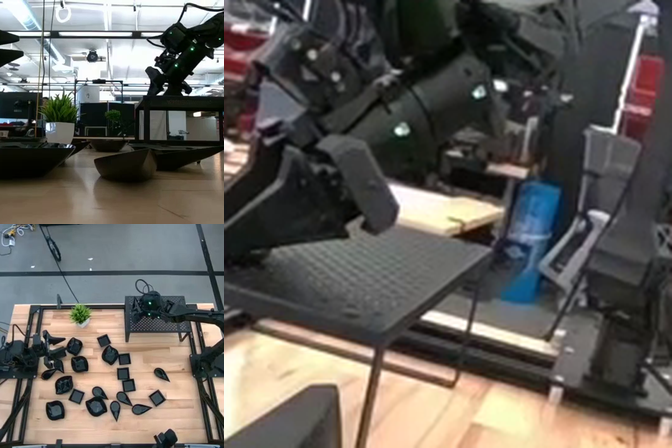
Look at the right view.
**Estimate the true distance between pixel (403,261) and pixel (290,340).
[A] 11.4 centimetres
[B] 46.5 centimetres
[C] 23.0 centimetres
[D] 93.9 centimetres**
C

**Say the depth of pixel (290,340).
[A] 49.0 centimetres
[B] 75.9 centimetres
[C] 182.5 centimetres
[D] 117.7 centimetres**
B

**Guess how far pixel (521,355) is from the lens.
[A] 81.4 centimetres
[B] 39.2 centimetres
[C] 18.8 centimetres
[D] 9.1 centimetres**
A

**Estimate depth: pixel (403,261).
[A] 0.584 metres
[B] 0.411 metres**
A

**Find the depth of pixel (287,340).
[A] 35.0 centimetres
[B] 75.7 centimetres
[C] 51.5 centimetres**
B

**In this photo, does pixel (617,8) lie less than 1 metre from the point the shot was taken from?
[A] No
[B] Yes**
B

